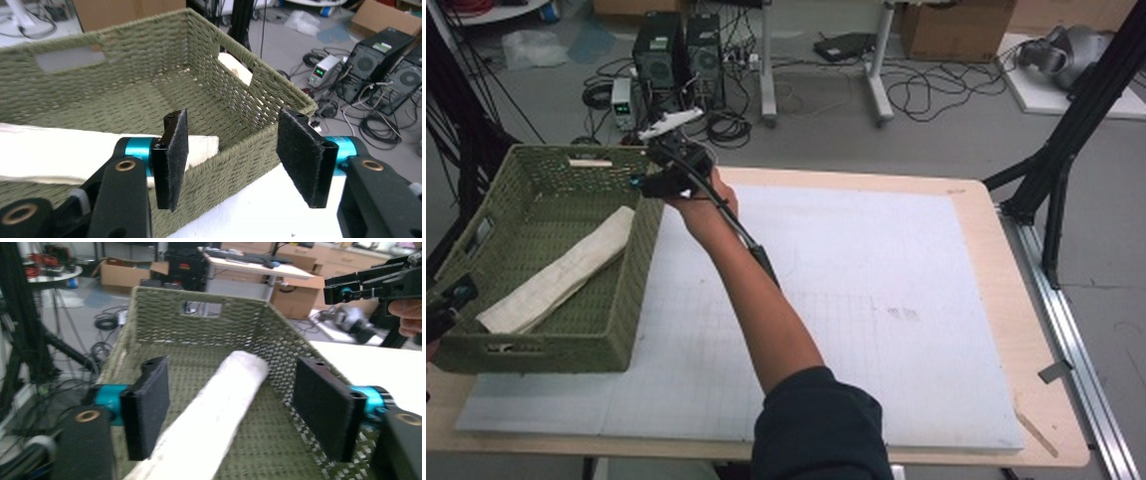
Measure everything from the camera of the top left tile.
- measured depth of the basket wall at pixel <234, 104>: 13.3 inches
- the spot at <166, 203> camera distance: 3.2 inches
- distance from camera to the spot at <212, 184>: 7.6 inches
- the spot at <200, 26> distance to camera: 13.0 inches
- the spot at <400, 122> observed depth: 51.7 inches
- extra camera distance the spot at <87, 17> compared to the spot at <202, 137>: 39.2 inches
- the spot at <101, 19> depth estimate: 49.2 inches
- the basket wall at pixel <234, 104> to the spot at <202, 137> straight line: 3.6 inches
